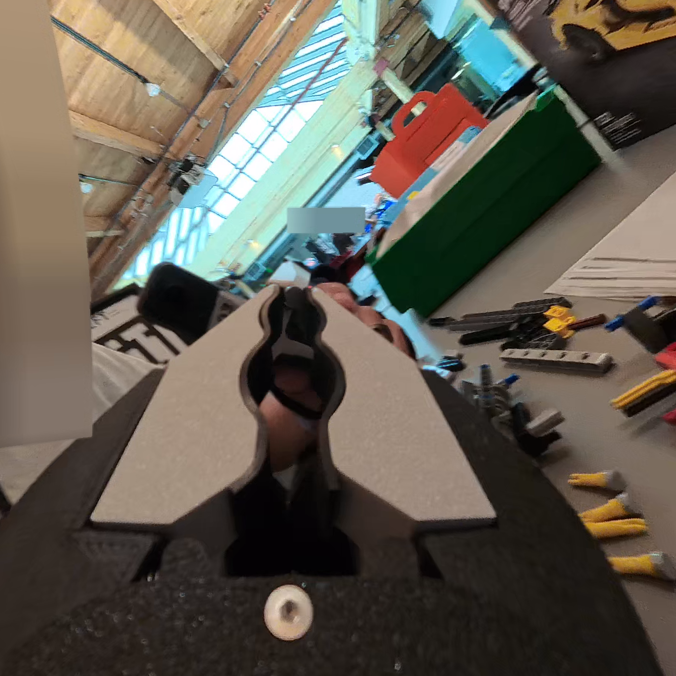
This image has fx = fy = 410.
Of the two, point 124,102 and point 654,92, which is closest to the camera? point 654,92
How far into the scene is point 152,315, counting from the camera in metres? 0.269 m
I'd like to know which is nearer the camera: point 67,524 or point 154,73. point 67,524
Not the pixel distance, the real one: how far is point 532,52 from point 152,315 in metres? 0.487 m
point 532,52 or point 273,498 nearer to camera point 273,498
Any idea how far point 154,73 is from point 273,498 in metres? 4.875 m
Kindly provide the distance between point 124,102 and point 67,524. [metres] 4.961 m
